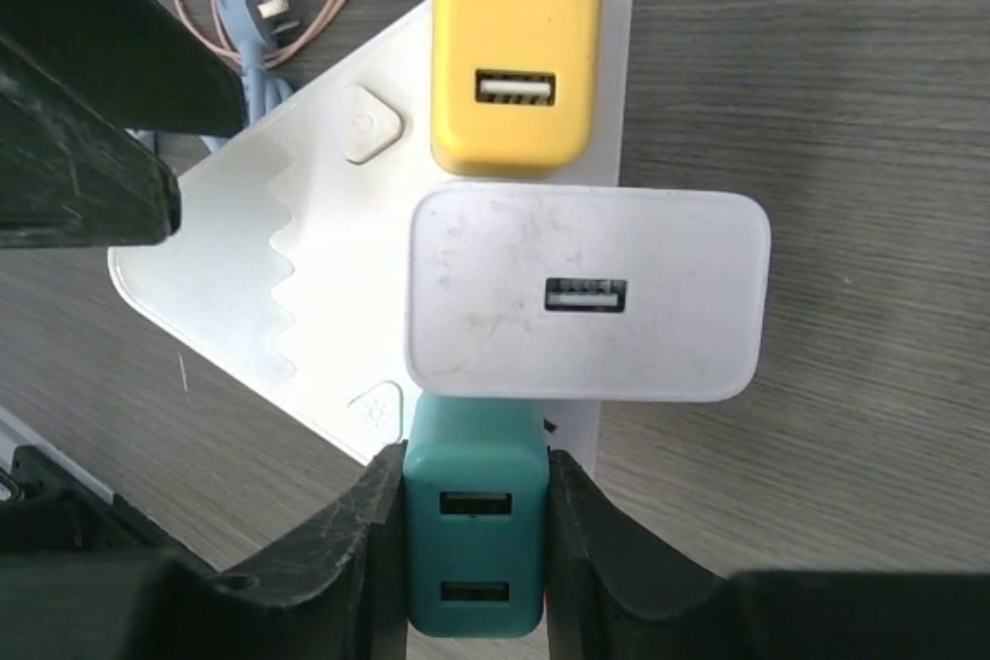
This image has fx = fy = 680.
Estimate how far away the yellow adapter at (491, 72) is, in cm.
10.6
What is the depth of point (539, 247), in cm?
9.8
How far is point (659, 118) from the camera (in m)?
0.25
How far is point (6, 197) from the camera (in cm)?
10.1
